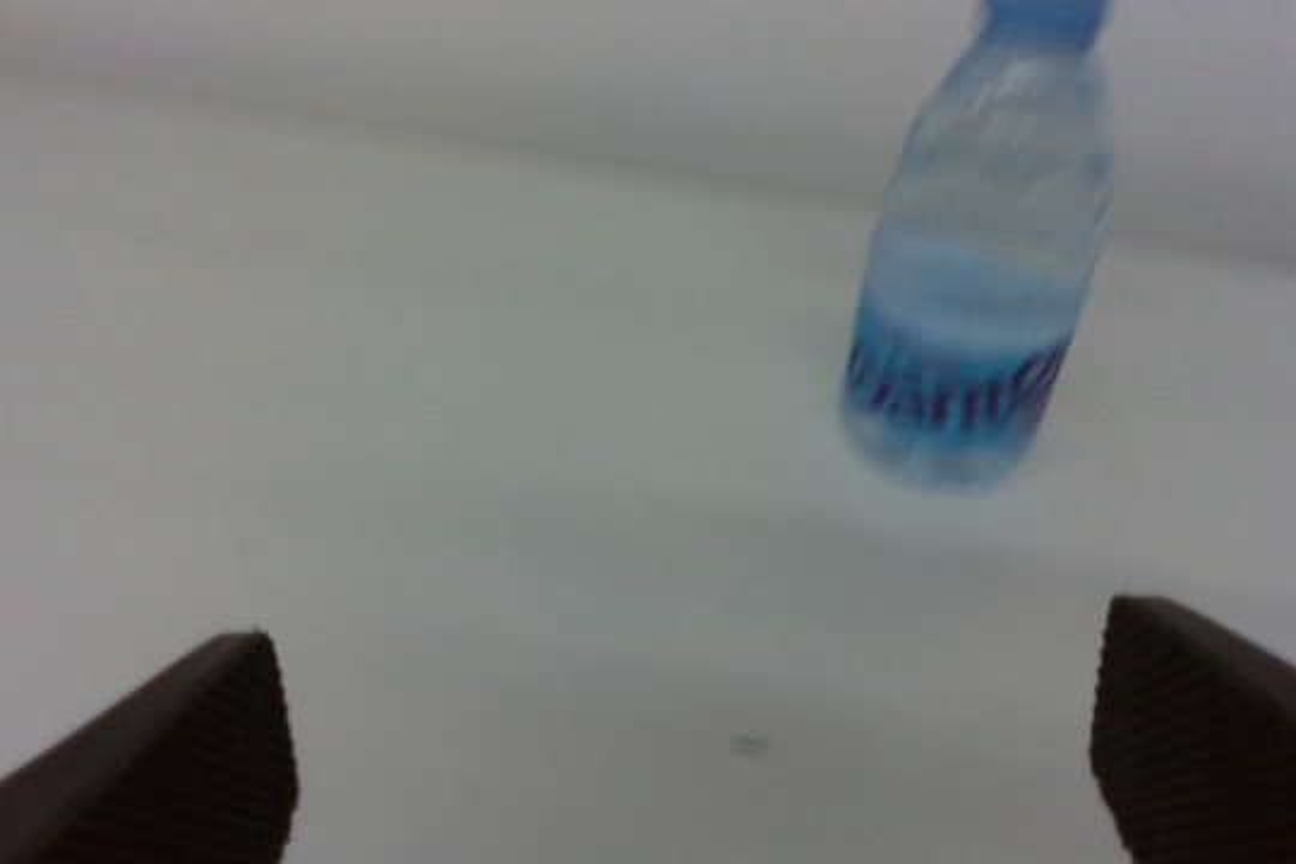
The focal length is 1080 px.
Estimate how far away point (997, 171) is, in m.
0.303
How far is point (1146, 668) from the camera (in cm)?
10.7
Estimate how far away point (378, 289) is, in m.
0.441
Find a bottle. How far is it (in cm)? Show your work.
Position in the image: (985, 238)
Edge pixels: (884, 205), (1094, 268)
Span in pixels = sqrt((1094 - 884)^2 + (268 - 205)^2) = 219 px
Real span ≈ 6.4 cm
Distance = focal length * real span / span in pixels = 1080 * 6.4 / 219 = 31.6 cm
